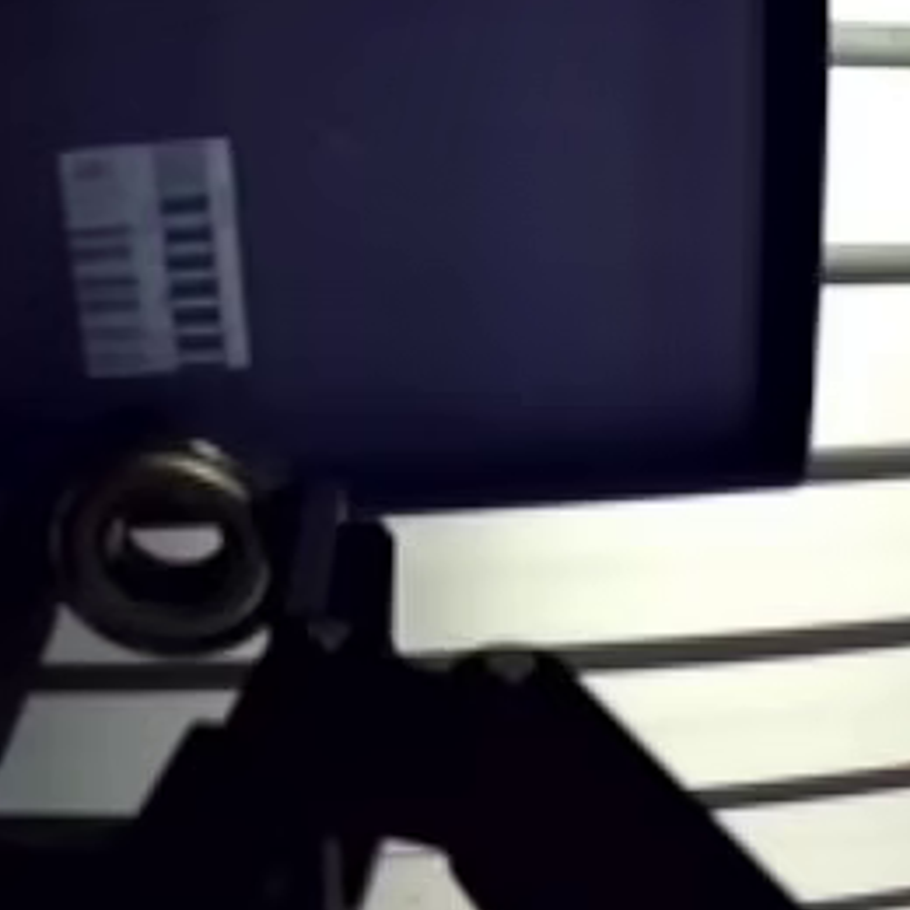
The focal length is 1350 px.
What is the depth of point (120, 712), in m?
0.329
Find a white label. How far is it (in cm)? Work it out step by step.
Position in the image: (145, 194)
Edges: (144, 146), (164, 373)
Apparent span = √((164 - 144)² + (373 - 146)²) = 228 px
True span ≈ 4.9 cm
Depth = focal length × true span / apparent span = 1350 × 4.9 / 228 = 29.0 cm
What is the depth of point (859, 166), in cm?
27.9
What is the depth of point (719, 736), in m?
0.339
